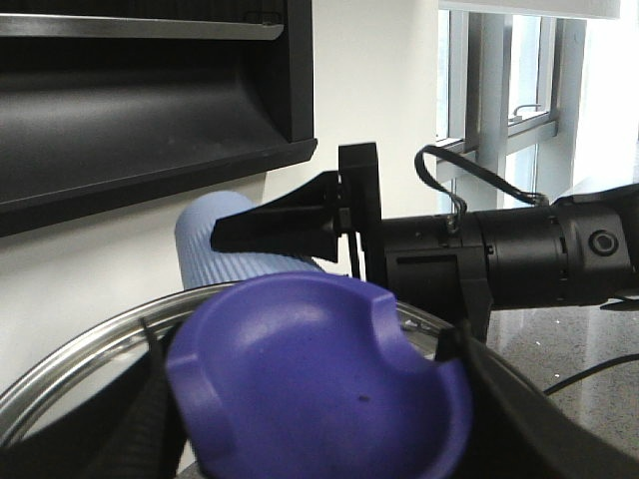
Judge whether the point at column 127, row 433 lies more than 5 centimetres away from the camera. Yes.
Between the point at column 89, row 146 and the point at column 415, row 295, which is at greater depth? The point at column 89, row 146.
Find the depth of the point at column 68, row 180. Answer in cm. Approx. 34.0 centimetres.
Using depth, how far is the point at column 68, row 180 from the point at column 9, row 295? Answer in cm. Approx. 11.1 centimetres.
